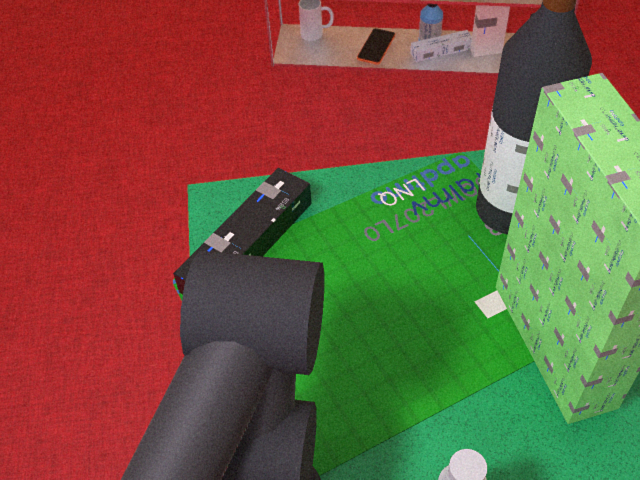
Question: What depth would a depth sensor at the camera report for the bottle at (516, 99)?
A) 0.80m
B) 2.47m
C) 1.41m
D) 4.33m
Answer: A) 0.80m

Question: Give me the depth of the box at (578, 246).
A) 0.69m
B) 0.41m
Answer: A) 0.69m

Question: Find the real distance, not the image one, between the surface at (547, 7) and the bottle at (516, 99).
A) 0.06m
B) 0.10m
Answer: B) 0.10m

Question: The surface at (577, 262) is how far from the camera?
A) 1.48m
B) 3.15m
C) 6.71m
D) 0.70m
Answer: D) 0.70m

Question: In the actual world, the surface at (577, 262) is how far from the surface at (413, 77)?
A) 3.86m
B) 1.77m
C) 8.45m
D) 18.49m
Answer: B) 1.77m

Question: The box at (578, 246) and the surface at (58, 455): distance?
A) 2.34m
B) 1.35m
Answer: B) 1.35m

